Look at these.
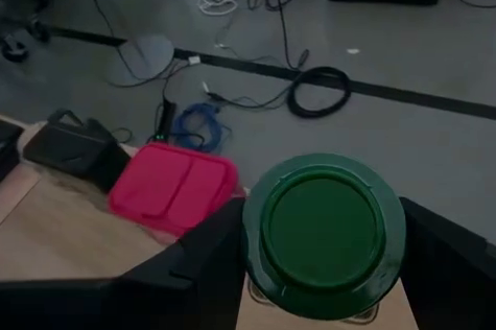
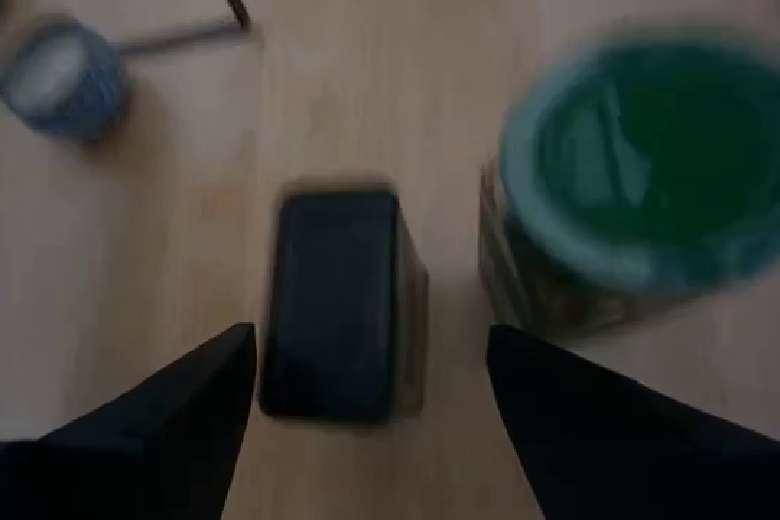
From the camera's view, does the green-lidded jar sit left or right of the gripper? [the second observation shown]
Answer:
right
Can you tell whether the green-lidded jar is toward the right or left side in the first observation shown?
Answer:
right
